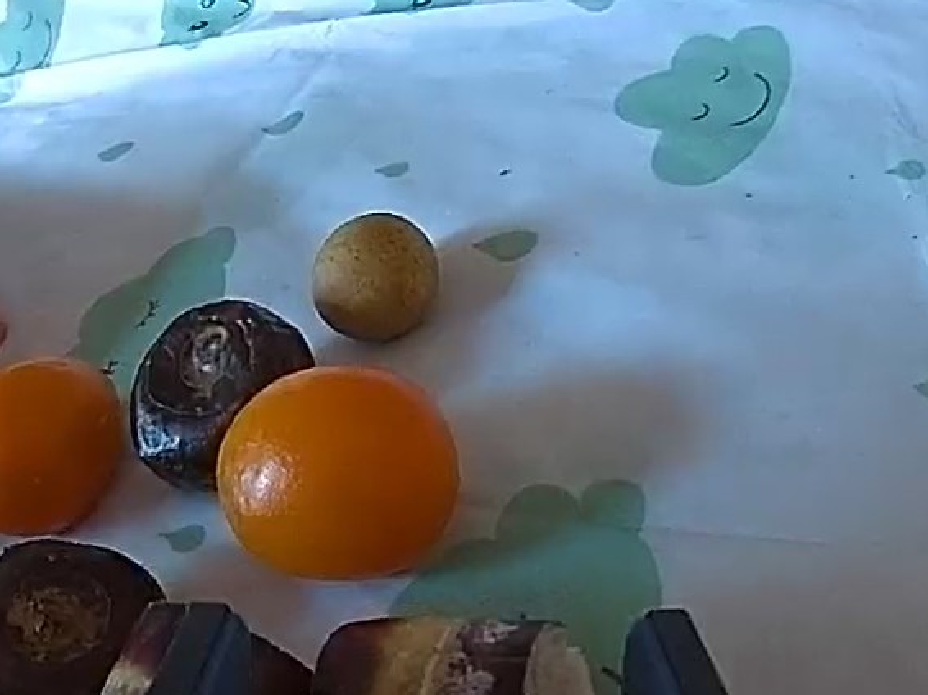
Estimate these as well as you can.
Trimming the picture strip by strip from its bottom, does the orange seen at (340, 476) survive longer than the brown fruit seen at (40, 631)?

yes

If the photo were flipped upside down, which of the orange seen at (340, 476) or the brown fruit seen at (40, 631) would end up nearer the bottom edge?

the orange

From the camera's viewpoint, would 'go left of the brown fruit seen at (40, 631)' be a good hint for finding the orange seen at (340, 476)?

no

If a divider were set up midway between the orange seen at (340, 476) and the brown fruit seen at (40, 631), which compartment would the orange seen at (340, 476) end up in, from the camera's view: left or right?

right

